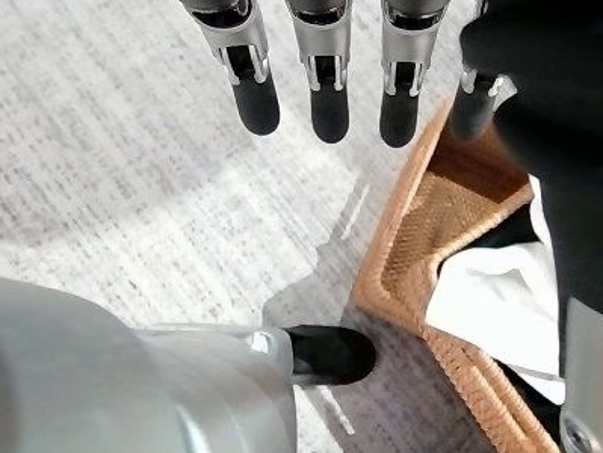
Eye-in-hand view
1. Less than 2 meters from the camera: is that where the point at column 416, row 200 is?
yes
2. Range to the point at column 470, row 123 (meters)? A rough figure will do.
About 0.15 meters.
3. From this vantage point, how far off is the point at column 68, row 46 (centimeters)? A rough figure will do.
About 70 centimeters from the camera.
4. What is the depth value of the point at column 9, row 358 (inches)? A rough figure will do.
The point at column 9, row 358 sits about 5 inches away.
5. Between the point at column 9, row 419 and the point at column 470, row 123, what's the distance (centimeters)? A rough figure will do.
approx 14 centimeters
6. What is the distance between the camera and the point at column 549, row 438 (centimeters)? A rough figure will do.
36 centimeters, roughly.
